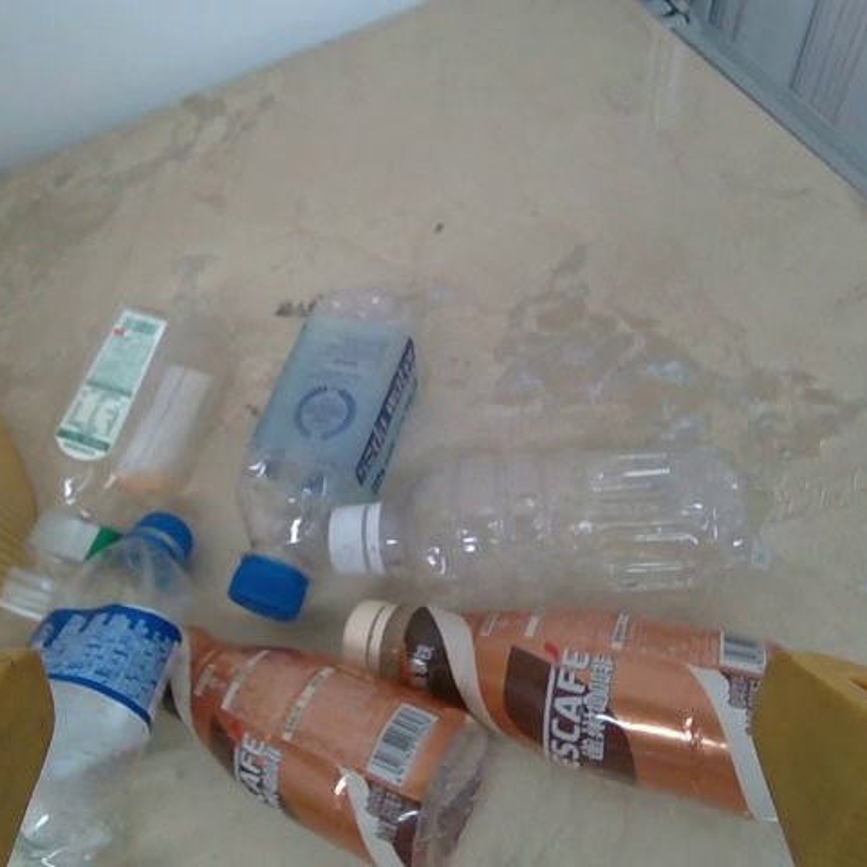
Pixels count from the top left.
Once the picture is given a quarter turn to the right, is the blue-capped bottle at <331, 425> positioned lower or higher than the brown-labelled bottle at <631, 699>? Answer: Higher
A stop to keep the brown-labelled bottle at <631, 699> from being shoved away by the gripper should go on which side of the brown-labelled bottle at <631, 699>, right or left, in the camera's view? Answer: Right
